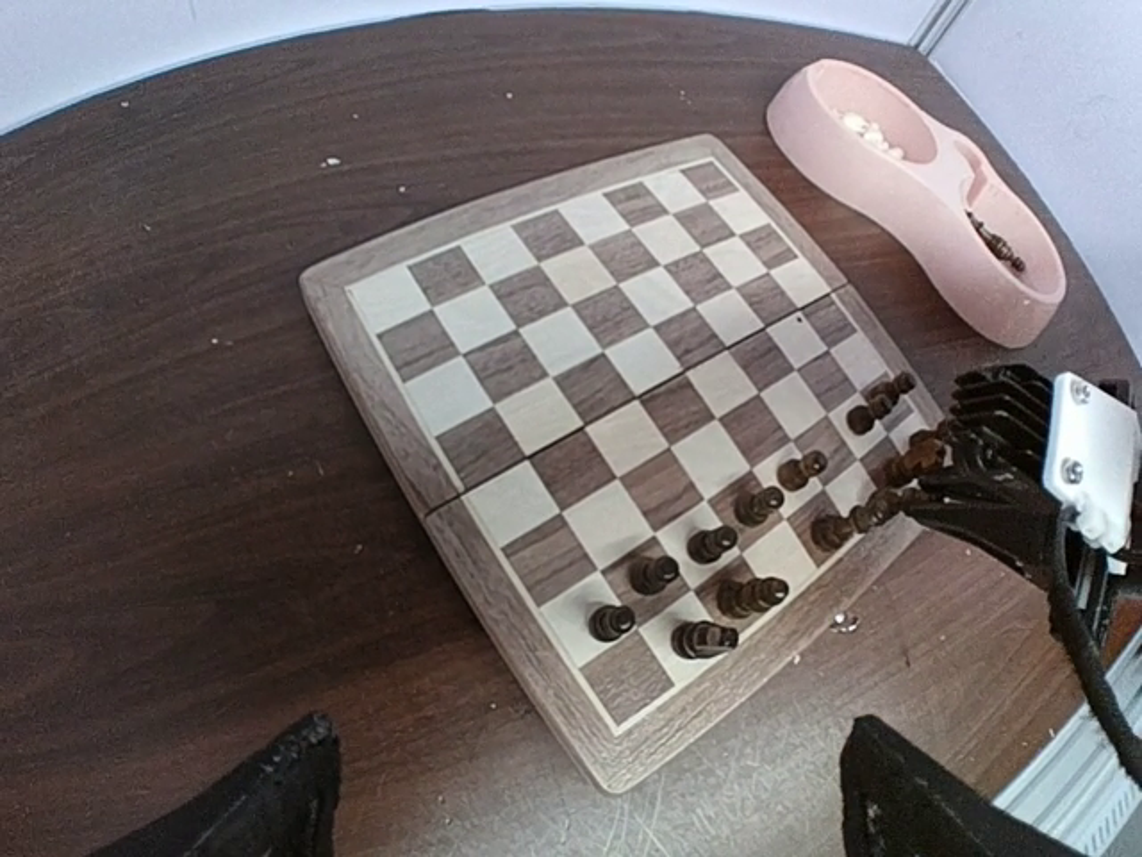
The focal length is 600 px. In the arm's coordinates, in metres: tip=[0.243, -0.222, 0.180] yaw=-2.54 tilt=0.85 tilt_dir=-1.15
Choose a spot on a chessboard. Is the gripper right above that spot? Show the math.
Chessboard: at (584, 357)
Going straight down, the gripper lands at: (512, 715)
Gap right in the picture ≈ 0.024 m
Gap up in the picture ≈ 0.164 m
Picture right, in the arm's axes = (cos(yaw), sin(yaw)) = (cos(-2.54), sin(-2.54)) = (-0.824, -0.566)
Picture up, in the arm's axes = (-sin(yaw), cos(yaw)) = (0.566, -0.824)
Move = gap right × picture right + gap up × picture up = 0.024 × (-0.824, -0.566) + 0.164 × (0.566, -0.824) = (0.073, -0.149) m
Goal = tip + move = (0.243, -0.222) + (0.073, -0.149) = (0.316, -0.371) m
Distance to move = √(0.073² + (-0.149)²) = 0.166 m
Lined up (within 0.02 m)? 0.166 ≥ 0.02, so no
